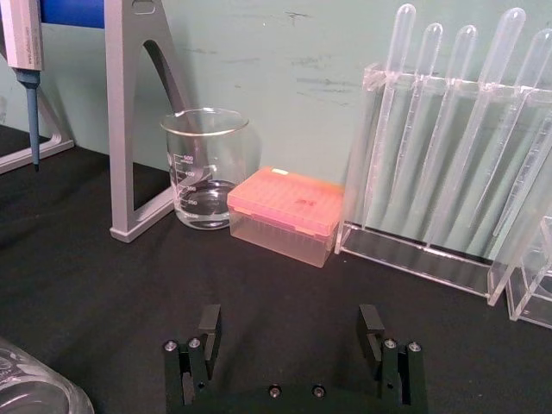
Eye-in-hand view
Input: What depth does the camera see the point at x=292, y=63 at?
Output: Roughly 35.6 centimetres from the viewpoint.
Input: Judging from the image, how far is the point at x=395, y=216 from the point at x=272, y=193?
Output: It comes to 14.1 centimetres.
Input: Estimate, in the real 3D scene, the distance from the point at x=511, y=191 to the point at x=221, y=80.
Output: ~33.0 centimetres
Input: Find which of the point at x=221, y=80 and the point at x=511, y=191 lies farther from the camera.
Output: Looks like the point at x=221, y=80.
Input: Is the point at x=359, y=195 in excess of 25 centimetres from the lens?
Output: yes
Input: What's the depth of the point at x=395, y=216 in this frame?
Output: The depth is 38.2 centimetres.
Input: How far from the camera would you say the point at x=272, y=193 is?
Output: It's 36.4 centimetres away.
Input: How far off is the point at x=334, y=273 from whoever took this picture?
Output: Roughly 33.4 centimetres.
